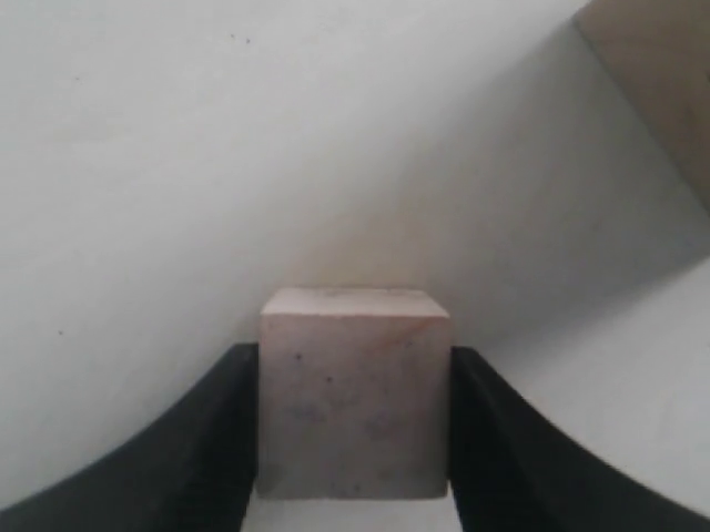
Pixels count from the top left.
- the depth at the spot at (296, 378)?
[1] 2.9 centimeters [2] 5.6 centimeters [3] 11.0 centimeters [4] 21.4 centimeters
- [3] 11.0 centimeters
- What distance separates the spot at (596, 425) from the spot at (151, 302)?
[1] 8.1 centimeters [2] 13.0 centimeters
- [2] 13.0 centimeters
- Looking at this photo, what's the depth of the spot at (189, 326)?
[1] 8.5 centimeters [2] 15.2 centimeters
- [2] 15.2 centimeters
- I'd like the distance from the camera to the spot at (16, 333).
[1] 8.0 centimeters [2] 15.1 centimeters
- [2] 15.1 centimeters
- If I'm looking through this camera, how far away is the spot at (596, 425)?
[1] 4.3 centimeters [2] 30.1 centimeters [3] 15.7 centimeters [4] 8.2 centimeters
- [3] 15.7 centimeters
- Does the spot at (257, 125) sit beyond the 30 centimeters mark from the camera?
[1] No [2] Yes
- [1] No
